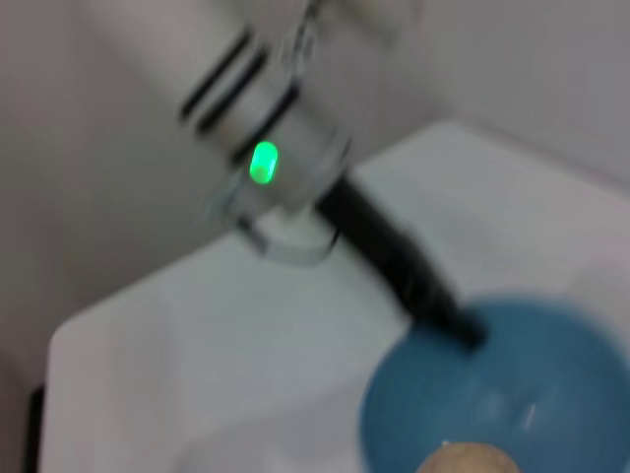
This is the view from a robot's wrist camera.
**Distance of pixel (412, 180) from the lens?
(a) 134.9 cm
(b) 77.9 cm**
b

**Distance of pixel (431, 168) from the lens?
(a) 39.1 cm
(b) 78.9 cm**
b

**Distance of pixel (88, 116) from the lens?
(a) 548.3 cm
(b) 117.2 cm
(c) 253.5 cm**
b

